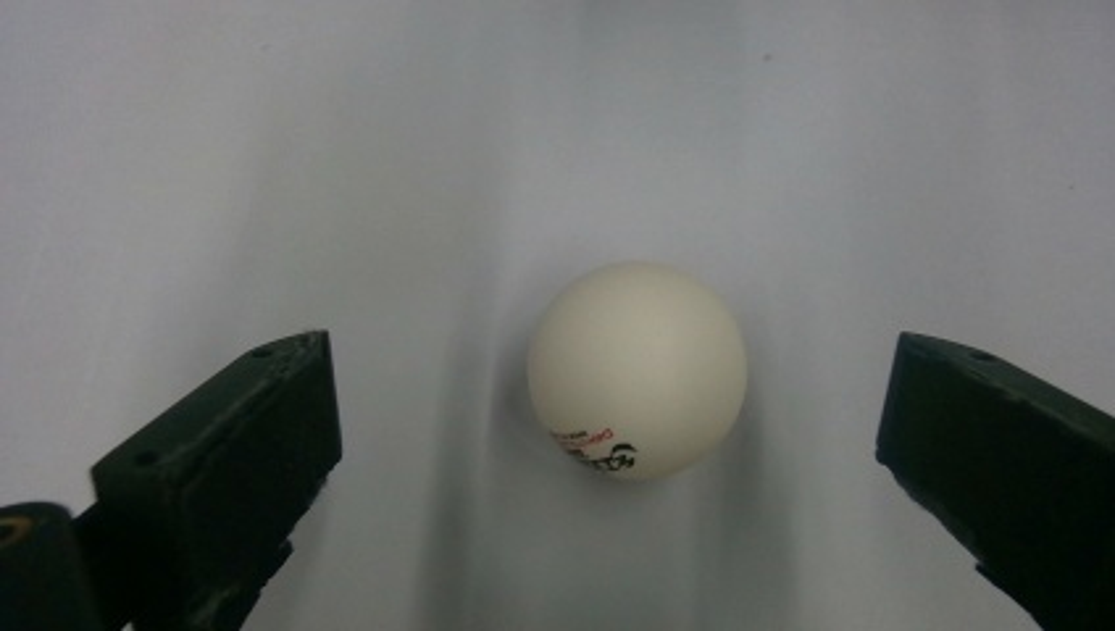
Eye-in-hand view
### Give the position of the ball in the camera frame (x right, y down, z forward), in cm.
(1.3, 0.8, 9.1)

